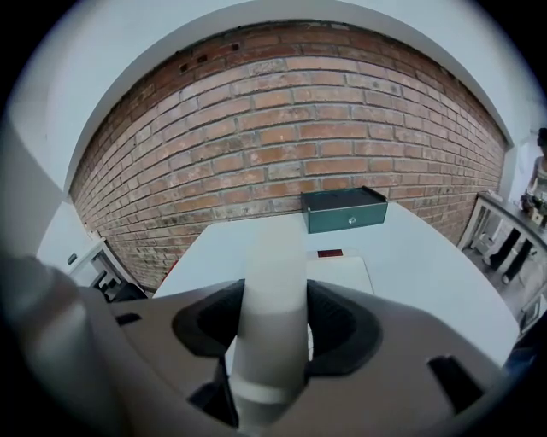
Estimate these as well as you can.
<question>What's the distance from my viewpoint to the handset at pixel 272,290?</question>
<answer>81 mm</answer>
<question>How far into the scene is point 297,144, counting from the camera?</question>
<answer>376 mm</answer>
<question>Report the depth value at point 185,203.</question>
<answer>485 mm</answer>
<question>What is the distance between the camera and point 256,224?</question>
<answer>463 mm</answer>
<question>Work out how far point 342,125 is from the camera's viewpoint.</question>
<answer>337 mm</answer>
<question>Say the depth of point 271,271.</question>
<answer>92 mm</answer>
<question>From this vantage point, how far off is point 257,288?</question>
<answer>84 mm</answer>
